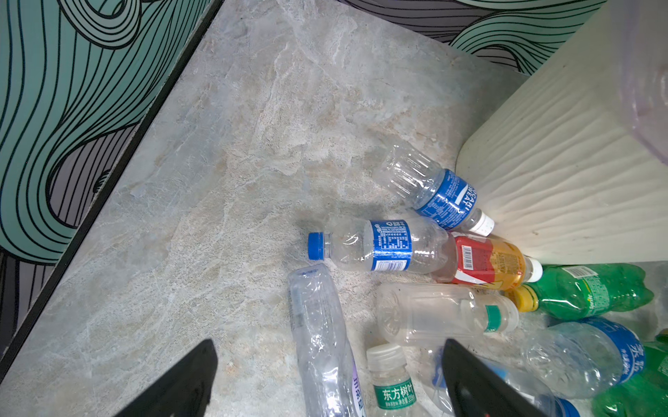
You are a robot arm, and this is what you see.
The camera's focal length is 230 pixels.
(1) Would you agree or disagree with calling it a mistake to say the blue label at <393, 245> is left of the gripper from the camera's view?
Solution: Agree
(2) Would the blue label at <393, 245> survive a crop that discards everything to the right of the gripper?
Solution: No
